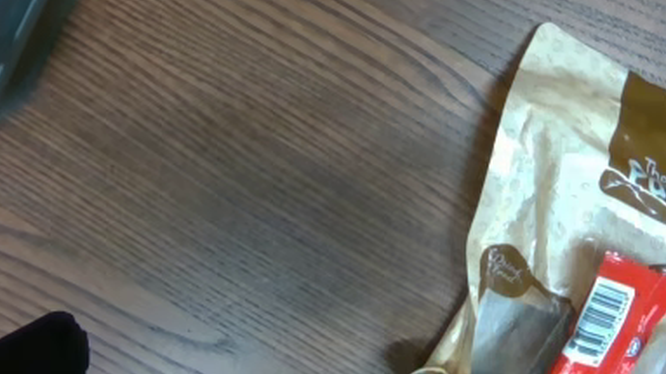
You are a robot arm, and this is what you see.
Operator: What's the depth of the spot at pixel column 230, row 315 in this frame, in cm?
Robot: 27
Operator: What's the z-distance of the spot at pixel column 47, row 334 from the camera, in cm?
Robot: 9
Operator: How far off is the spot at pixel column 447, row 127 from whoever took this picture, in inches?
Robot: 10
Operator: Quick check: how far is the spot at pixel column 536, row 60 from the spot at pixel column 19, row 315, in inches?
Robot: 10
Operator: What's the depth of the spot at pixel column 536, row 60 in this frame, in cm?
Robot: 23
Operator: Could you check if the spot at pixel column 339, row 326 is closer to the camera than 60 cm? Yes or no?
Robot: Yes
